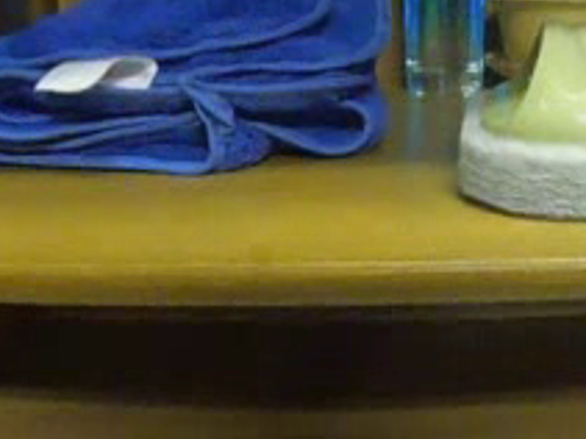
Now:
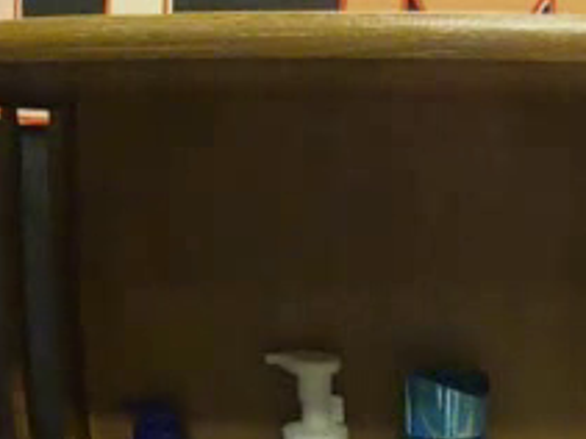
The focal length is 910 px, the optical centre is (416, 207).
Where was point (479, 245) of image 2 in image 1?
out of view
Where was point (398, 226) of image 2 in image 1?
out of view
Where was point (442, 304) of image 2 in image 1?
out of view
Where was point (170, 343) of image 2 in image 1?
out of view
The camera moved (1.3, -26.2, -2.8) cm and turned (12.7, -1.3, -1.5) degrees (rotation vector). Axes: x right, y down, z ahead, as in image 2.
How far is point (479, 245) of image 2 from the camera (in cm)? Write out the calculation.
Match in image 1: out of view, so can't triangulate
Estimated depth ≈ 61.0 cm
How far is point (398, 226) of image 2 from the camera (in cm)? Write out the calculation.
Match in image 1: out of view, so can't triangulate
Estimated depth ≈ 60.8 cm
